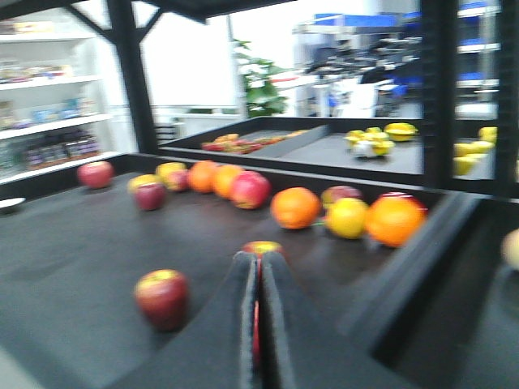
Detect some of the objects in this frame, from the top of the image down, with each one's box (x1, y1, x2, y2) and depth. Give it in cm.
yellow fruit: [453, 156, 478, 176], 106.7 cm
orange fruit: [187, 160, 218, 193], 115.2 cm
orange fruit: [212, 165, 244, 199], 108.1 cm
yellow fruit: [127, 174, 161, 193], 113.8 cm
orange fruit: [270, 187, 321, 229], 84.3 cm
orange fruit: [365, 197, 427, 247], 73.2 cm
yellow fruit: [324, 198, 368, 239], 77.9 cm

